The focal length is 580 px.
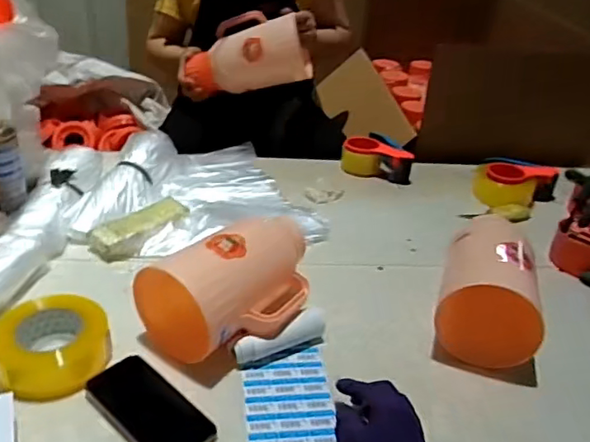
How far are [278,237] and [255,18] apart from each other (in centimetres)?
69.7

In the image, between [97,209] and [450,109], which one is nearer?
[97,209]

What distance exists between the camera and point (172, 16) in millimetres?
1443

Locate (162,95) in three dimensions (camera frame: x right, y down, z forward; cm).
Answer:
(-46.3, -44.1, 202.4)

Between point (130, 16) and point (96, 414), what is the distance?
7.634 ft

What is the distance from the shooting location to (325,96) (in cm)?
185.7

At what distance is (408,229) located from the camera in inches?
40.64

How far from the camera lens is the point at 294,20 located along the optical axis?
1233mm

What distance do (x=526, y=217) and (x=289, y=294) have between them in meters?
0.591

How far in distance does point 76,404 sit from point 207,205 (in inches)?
18.47

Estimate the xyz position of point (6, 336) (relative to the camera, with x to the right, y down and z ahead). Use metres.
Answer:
(-0.346, 0.138, 0.691)

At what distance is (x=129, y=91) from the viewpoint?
6.767ft

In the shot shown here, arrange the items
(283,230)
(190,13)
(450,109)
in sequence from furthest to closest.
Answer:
(190,13)
(450,109)
(283,230)

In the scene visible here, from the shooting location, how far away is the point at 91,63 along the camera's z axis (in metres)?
2.092

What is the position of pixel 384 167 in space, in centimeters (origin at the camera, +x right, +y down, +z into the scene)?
(19.3, -11.5, 124.8)

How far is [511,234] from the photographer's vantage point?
2.912 feet

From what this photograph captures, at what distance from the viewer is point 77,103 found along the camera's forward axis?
2.027 meters

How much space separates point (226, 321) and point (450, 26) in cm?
132.2

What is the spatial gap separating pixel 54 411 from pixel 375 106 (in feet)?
3.569

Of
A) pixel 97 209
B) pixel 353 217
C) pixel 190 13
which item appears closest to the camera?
pixel 97 209

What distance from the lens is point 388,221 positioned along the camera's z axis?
106.3 centimetres

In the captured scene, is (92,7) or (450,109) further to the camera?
(92,7)

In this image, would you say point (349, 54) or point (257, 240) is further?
point (349, 54)
